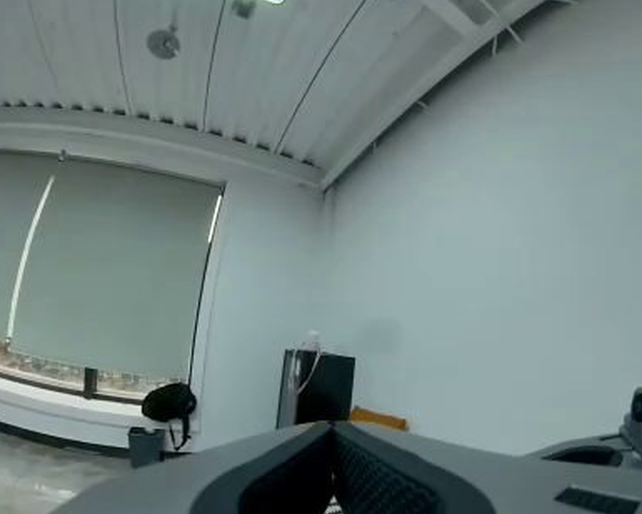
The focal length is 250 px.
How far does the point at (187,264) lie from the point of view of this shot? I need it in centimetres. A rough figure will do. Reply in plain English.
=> The estimated depth of the point at (187,264) from the camera is 206 cm.
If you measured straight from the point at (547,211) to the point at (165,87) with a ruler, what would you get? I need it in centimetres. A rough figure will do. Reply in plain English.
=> The straight-line distance between the point at (547,211) and the point at (165,87) is 260 cm.
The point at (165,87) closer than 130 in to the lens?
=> Yes.
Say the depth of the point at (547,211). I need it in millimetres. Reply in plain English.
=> The camera is separated from the point at (547,211) by 780 mm.
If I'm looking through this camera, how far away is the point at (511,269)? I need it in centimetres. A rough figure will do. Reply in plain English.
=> The z-distance from the camera to the point at (511,269) is 87 cm.
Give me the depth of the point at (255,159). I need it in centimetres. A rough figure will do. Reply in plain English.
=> The range from the camera to the point at (255,159) is 245 cm.
